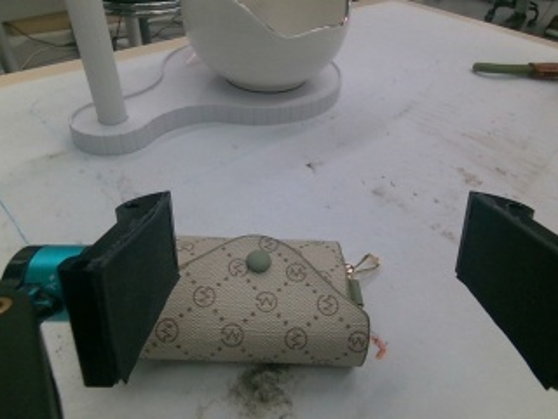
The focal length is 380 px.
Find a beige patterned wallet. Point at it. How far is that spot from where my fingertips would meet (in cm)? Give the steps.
Where the fingertips would meet: at (316, 234), depth ≈ 11.4 cm
Beige patterned wallet: at (264, 304), depth ≈ 15.0 cm
Forward = object depth − fingertip depth = 15.0 − 11.4 = 3.6 cm
Right of the fingertips ≈ -1.8 cm
Down from the fingertips ≈ 3.0 cm
Straight-line distance = √(forward² + right² + down²) = √(3.6² + (-1.8)² + 3.0²) = 5.0 cm
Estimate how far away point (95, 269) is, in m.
0.067
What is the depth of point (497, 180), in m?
0.278
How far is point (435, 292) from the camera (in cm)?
19.7
